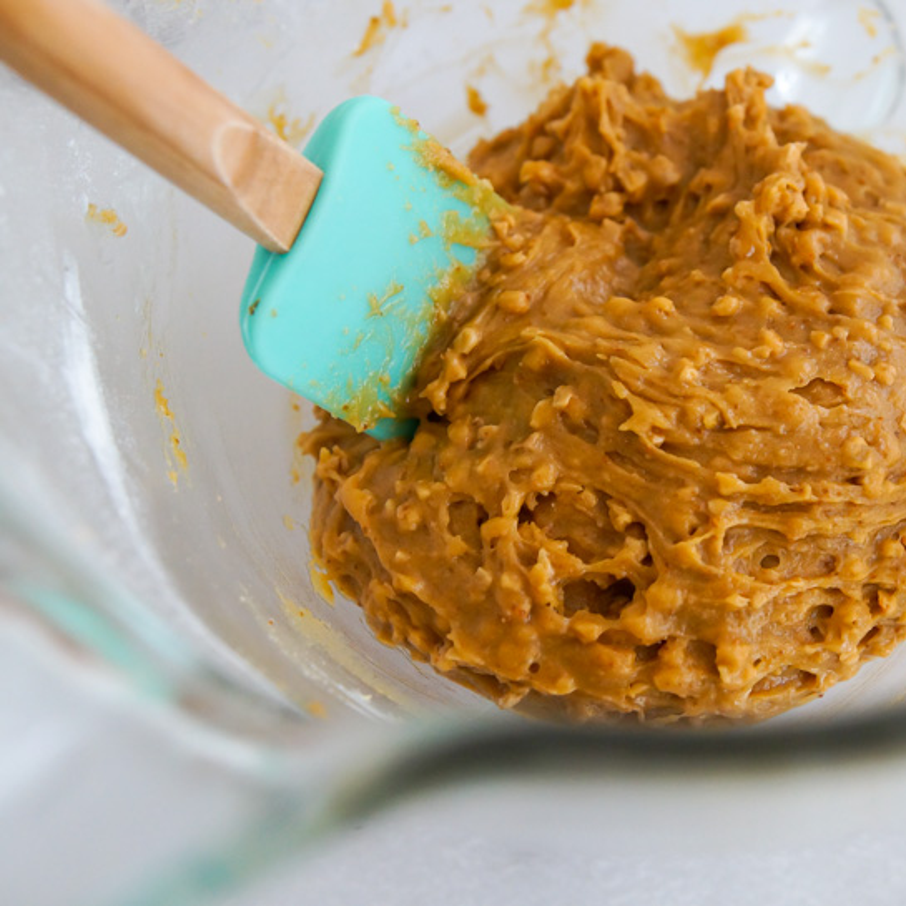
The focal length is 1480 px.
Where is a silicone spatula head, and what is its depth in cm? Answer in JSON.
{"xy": [368, 266], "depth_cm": 27.7}
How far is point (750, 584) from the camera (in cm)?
27.0
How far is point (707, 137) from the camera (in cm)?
31.6
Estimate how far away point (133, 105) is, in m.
0.23
